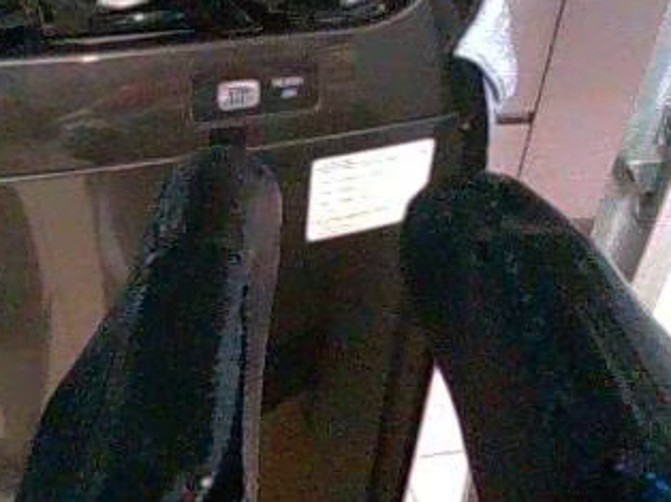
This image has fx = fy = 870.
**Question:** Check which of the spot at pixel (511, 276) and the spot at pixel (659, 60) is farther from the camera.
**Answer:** spot at pixel (659, 60)

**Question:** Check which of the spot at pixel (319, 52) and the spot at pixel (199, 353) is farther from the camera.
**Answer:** spot at pixel (319, 52)

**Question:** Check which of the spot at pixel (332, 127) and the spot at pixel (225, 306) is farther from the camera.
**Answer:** spot at pixel (332, 127)

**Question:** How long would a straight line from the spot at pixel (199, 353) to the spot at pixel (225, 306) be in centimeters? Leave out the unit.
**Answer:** 0.6

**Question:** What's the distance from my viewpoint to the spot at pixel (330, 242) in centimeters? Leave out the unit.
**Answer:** 41.0

